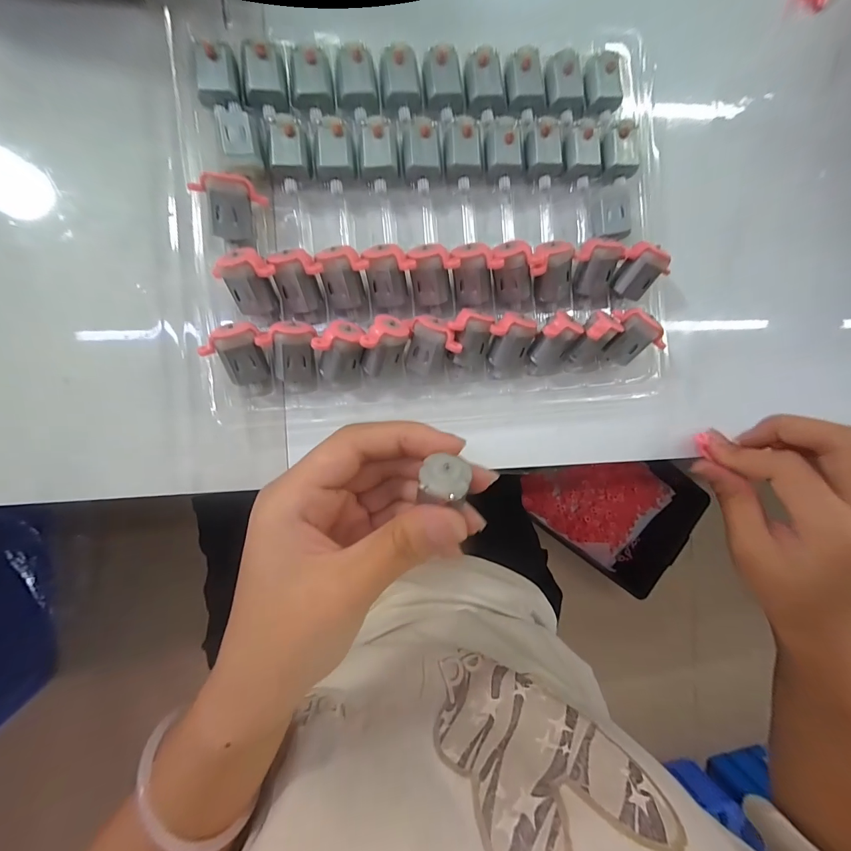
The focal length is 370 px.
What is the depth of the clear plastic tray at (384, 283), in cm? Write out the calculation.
Opposite edges: (216, 261), (671, 261)
True size ≈ 23.8 cm
Apparent size = 671 - 216 = 455 px
Distance from the camera = focal length * true size / apparent size = 370 * 23.8 / 455 = 19.4 cm
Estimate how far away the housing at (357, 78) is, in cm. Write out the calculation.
Opposite edges: (348, 43), (353, 112)
True size ≈ 3.5 cm
Apparent size = sqrt((353 - 348)^2 + (112 - 43)^2) = 69 px
Distance from the camera = focal length * true size / apparent size = 370 * 3.5 / 69 = 18.8 cm
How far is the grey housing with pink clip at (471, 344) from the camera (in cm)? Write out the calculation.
Opposite edges: (471, 309), (471, 371)
True size ≈ 3.3 cm
Apparent size = 371 - 309 = 62 px
Distance from the camera = focal length * true size / apparent size = 370 * 3.3 / 62 = 19.7 cm
